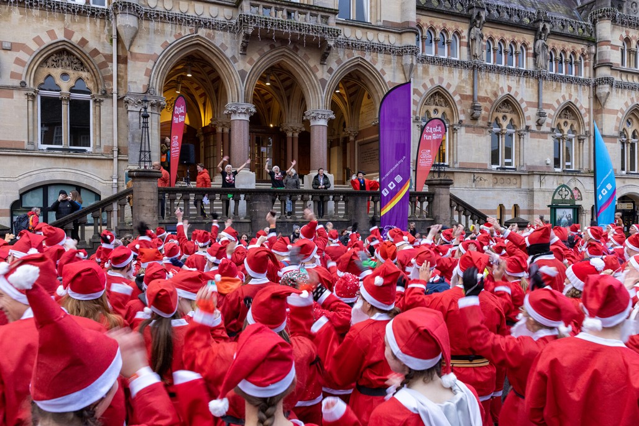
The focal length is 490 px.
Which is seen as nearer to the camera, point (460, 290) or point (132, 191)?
point (460, 290)

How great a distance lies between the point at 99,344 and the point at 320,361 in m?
1.93

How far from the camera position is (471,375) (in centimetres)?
403

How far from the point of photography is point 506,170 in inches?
971

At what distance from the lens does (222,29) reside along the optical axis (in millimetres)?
18188

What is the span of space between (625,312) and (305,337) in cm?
209

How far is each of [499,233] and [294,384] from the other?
9863 millimetres

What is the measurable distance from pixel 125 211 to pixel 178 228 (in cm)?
785

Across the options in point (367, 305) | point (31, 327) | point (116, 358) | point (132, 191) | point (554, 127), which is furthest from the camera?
point (554, 127)

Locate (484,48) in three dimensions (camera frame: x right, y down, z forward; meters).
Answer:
(8.06, -8.06, 24.05)

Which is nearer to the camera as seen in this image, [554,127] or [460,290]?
[460,290]

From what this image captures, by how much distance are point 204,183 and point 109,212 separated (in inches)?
120

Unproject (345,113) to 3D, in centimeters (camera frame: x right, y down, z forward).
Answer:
(136, -509, 2530)

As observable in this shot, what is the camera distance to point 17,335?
2.53 metres

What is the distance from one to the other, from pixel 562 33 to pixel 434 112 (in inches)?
354

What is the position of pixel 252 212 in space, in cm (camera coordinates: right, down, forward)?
(-200, -1, 1462)

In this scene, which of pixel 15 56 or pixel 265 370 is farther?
pixel 15 56

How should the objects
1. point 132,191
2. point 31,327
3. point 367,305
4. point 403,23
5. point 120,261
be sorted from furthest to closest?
point 403,23
point 132,191
point 120,261
point 367,305
point 31,327

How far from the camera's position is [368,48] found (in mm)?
20750

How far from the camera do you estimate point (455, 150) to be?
23.4 m

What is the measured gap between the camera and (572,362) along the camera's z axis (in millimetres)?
2652

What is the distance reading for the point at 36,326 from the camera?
1.84 metres

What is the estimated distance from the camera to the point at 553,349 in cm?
275
